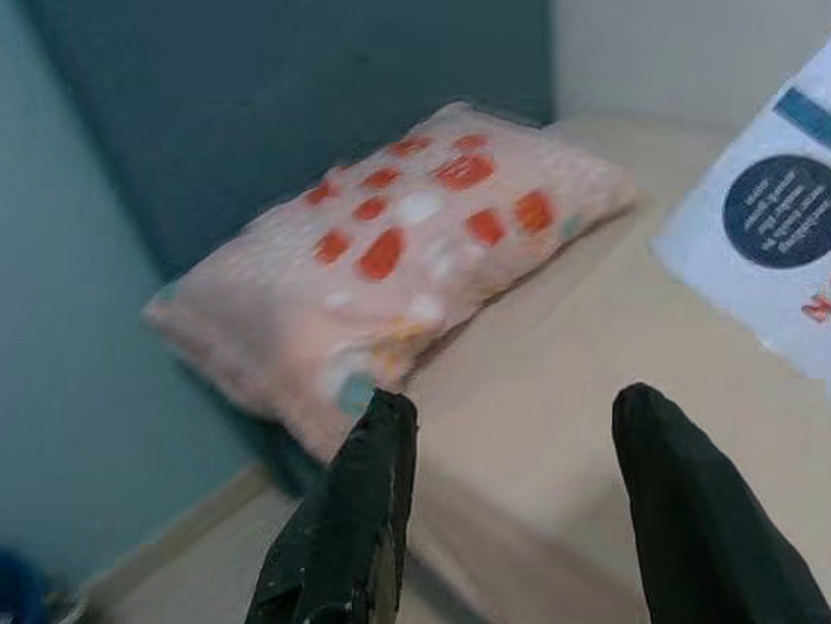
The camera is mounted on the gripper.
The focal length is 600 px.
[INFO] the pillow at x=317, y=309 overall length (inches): 22.2
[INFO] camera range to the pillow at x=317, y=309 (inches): 25.0
